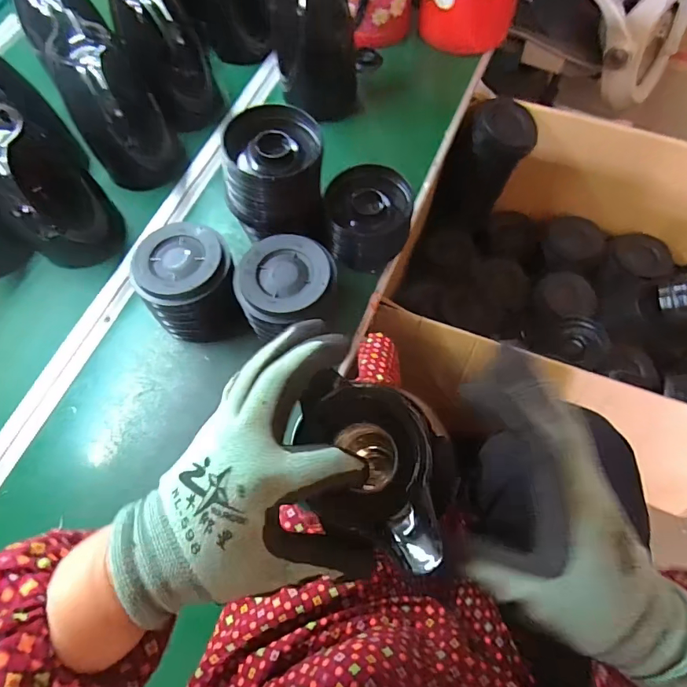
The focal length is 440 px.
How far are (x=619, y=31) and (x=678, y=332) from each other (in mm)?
793

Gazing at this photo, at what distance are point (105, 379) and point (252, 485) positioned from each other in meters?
0.47

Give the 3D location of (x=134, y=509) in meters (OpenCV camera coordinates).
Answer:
(-0.117, 0.093, 0.243)

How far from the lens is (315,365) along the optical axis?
0.25 metres

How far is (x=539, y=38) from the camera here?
1228 mm

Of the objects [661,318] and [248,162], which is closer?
[248,162]

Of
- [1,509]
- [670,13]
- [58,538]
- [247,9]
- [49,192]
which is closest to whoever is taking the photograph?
[58,538]

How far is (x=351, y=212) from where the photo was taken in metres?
0.61

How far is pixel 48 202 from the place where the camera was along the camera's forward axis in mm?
575

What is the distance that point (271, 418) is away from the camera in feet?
0.76

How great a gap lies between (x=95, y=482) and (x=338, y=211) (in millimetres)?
472

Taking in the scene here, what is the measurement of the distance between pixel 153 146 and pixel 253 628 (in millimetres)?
670

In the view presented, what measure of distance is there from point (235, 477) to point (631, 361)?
33.32 inches

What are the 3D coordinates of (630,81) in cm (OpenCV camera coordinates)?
(73.8, -67.3, 111.9)

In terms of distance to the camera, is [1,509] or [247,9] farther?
[247,9]

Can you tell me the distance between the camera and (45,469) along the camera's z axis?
55.0 centimetres

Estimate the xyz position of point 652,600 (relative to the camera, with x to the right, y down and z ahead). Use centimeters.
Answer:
(15.5, 12.9, 21.8)

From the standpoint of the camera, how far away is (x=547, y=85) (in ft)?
5.24

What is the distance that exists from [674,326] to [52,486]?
98.6 centimetres

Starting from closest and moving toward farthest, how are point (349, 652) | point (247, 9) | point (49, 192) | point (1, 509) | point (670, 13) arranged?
point (349, 652) < point (1, 509) < point (49, 192) < point (247, 9) < point (670, 13)

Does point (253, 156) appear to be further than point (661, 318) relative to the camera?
No

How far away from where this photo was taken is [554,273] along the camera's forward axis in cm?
92.0

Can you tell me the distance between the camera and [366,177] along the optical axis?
608 millimetres
